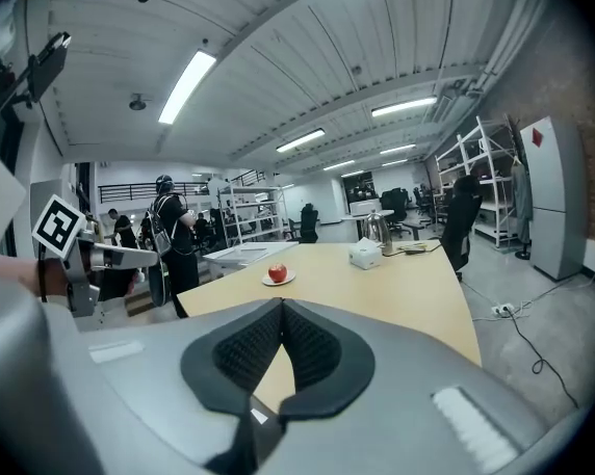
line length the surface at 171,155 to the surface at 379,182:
19.9 feet
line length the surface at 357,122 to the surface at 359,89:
4.1 feet
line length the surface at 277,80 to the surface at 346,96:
4.1 feet
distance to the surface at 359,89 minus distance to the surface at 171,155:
-2.2 feet
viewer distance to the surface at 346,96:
6.6 feet
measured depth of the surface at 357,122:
10.0 feet
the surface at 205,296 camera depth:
2.0 feet
